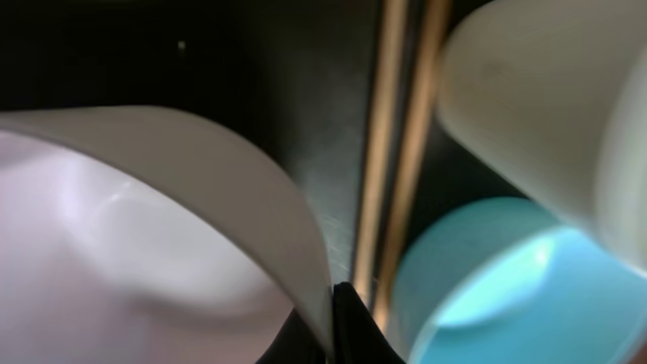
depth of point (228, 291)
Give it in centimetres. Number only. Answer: 13.4
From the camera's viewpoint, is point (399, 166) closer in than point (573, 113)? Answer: Nope
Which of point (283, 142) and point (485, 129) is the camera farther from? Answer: point (283, 142)
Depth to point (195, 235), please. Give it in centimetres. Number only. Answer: 12.8
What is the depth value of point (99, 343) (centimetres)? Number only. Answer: 12.0
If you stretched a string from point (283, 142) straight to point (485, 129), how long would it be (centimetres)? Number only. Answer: 7.0
